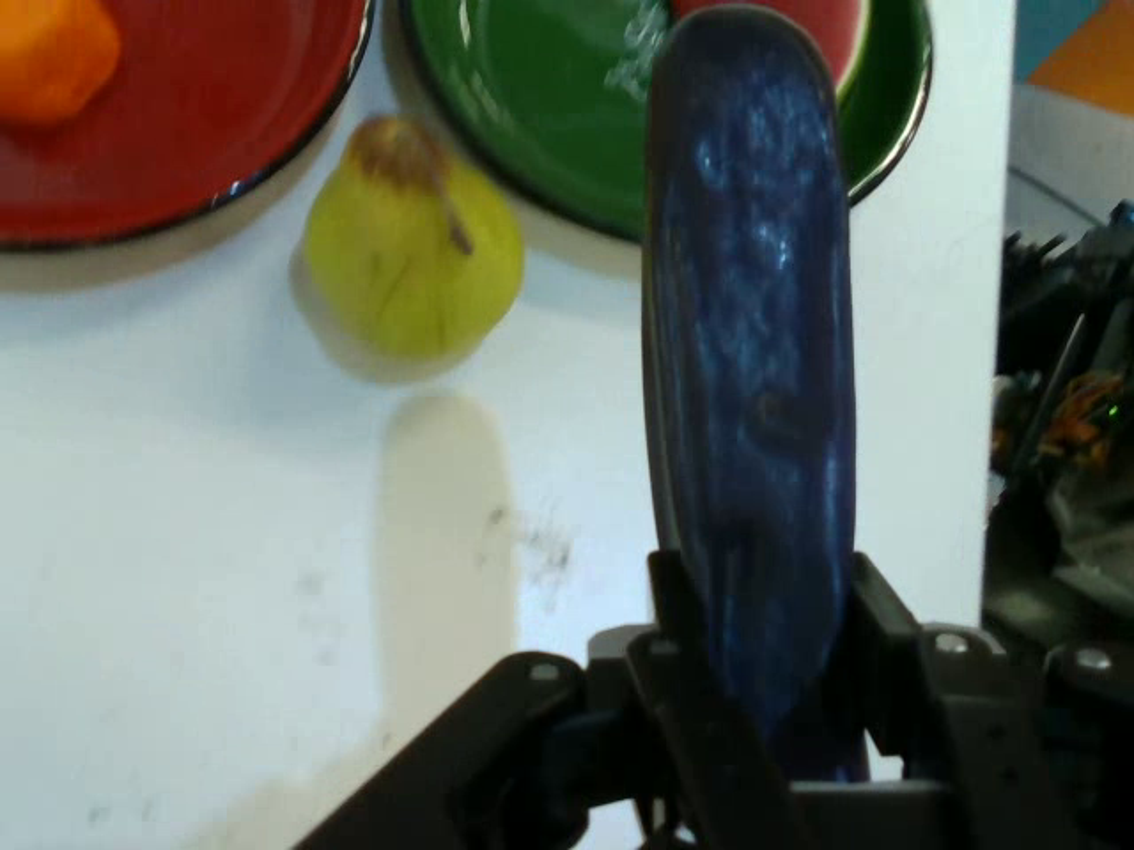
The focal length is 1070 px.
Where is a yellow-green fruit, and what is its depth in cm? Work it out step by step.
Pixel: (411, 239)
Edges: (327, 184), (498, 318)
Size in pixels = sqrt((498 - 327)**2 + (318 - 184)**2) = 217 px
Actual size ~ 7.4 cm
Distance = focal length * actual size / size in pixels = 1070 * 7.4 / 217 = 36.5 cm
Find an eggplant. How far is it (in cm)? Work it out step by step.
Pixel: (746, 257)
Edges: (646, 395), (853, 390)
Size in pixels = sqrt((853 - 646)**2 + (395 - 390)**2) = 207 px
Actual size ~ 3.2 cm
Distance = focal length * actual size / size in pixels = 1070 * 3.2 / 207 = 16.5 cm
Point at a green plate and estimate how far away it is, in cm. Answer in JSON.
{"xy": [541, 80], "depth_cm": 45.1}
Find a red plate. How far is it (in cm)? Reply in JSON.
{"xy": [222, 87], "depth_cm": 42.5}
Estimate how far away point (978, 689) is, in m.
0.122
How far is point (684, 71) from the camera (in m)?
0.169
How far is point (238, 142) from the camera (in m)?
0.417
